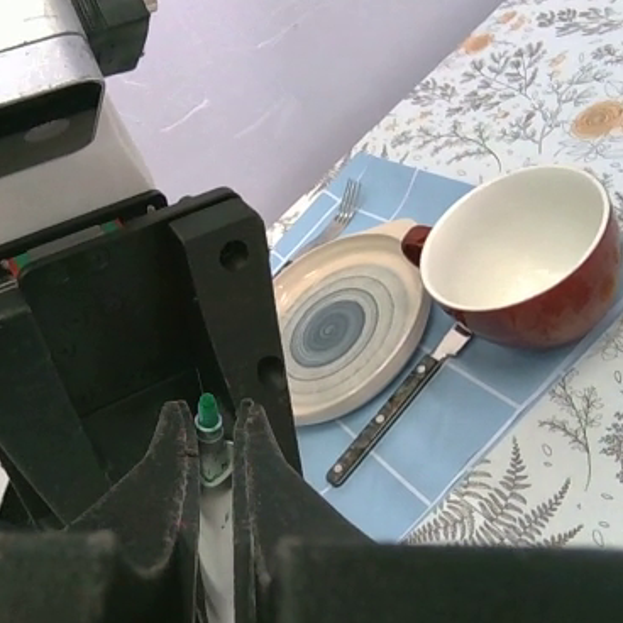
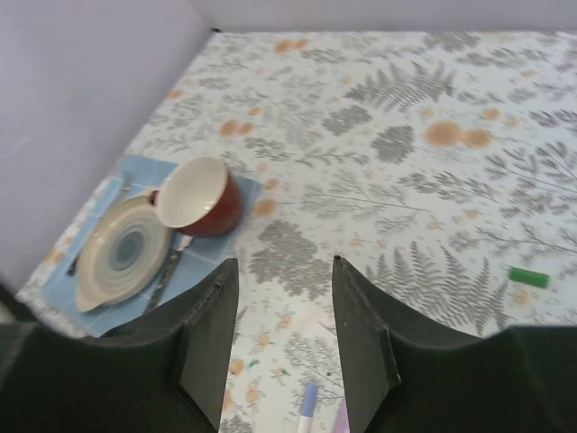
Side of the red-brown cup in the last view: left.
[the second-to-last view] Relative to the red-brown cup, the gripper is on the left.
